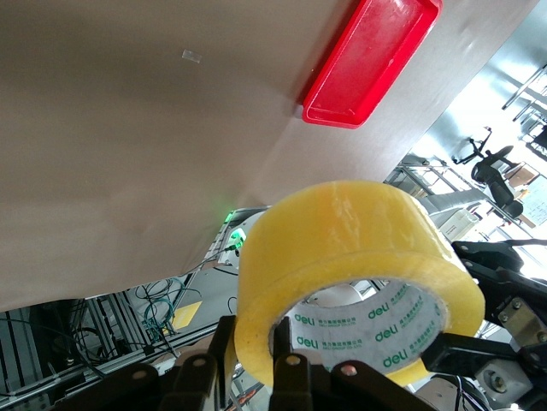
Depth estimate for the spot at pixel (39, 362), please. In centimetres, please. Roughly 118.6 centimeters.
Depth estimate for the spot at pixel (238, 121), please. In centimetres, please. Roughly 66.9 centimeters.
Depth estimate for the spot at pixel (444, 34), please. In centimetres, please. Roughly 87.7 centimeters.
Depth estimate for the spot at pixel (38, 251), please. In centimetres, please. Roughly 60.8 centimeters.
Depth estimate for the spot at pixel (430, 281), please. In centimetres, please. Roughly 11.9 centimeters.
